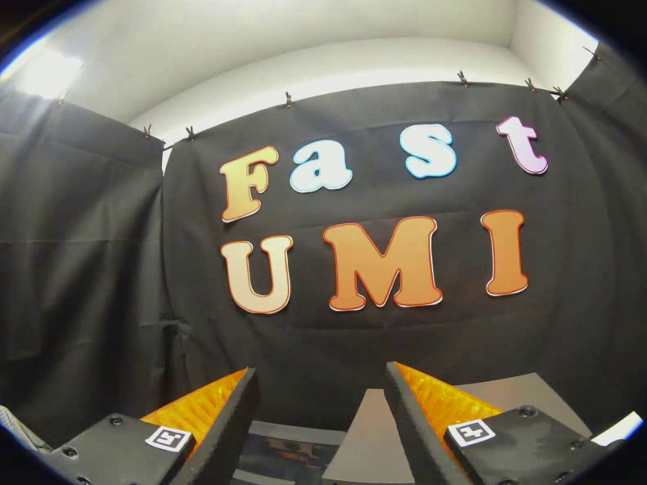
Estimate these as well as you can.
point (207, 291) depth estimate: 42 inches.
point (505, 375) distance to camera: 27 inches.
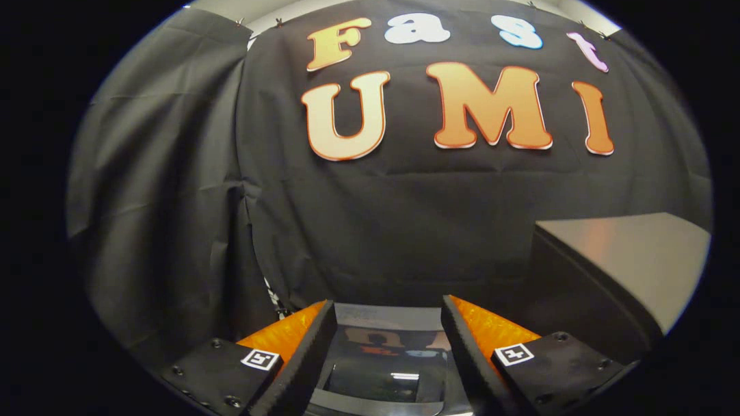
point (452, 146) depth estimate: 23 inches.
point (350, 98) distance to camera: 26 inches.
